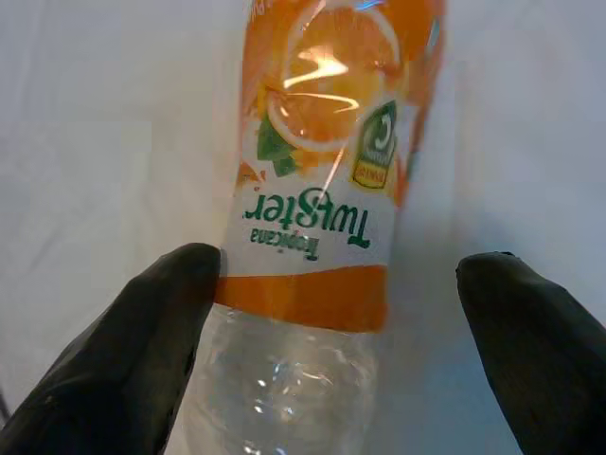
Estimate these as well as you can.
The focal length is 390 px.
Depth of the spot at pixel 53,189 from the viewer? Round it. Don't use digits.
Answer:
eight inches
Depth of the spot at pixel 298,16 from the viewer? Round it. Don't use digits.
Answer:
four inches
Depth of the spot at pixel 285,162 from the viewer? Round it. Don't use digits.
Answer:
four inches
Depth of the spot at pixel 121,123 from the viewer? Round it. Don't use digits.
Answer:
seven inches
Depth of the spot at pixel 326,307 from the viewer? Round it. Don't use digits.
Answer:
four inches
